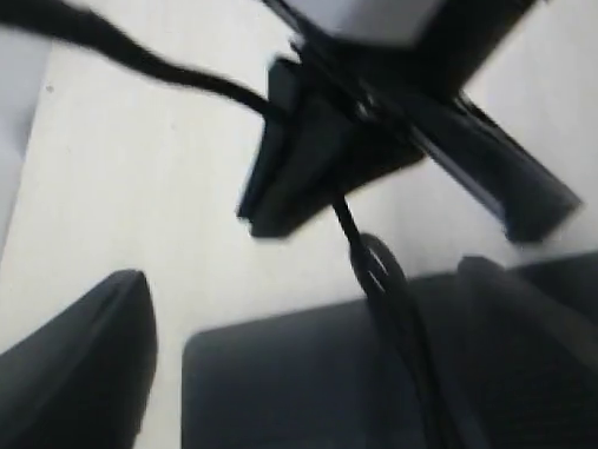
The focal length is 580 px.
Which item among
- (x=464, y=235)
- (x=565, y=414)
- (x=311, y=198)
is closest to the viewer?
(x=565, y=414)

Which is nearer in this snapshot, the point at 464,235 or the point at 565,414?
the point at 565,414

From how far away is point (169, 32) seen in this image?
0.566 m

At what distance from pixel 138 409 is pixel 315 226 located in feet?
0.966

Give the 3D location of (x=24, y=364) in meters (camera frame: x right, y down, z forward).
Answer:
(-0.037, 0.019, 0.080)

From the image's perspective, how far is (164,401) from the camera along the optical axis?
39.2 centimetres

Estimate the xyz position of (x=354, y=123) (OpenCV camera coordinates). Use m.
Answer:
(0.018, -0.033, 0.187)

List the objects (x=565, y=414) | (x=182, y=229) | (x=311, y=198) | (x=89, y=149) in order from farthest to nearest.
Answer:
(x=89, y=149) > (x=182, y=229) > (x=311, y=198) > (x=565, y=414)

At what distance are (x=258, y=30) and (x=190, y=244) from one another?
0.210 metres

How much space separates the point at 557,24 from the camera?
1.295 feet

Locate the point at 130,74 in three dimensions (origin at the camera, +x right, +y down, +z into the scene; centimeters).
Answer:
(-16.5, -14.6, 55.9)

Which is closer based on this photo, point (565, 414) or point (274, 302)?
point (565, 414)

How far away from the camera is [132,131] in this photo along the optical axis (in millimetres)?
521

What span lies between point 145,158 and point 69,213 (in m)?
0.083

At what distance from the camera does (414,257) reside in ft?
1.198

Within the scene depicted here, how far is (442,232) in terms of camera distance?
365mm

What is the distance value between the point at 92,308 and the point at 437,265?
0.286 m

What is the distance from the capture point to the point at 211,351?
377mm

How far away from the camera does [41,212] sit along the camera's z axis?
52.1cm

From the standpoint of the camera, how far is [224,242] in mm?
428

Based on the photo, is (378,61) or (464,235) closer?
(378,61)

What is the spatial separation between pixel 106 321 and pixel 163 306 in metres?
0.339

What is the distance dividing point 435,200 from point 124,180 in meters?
0.268
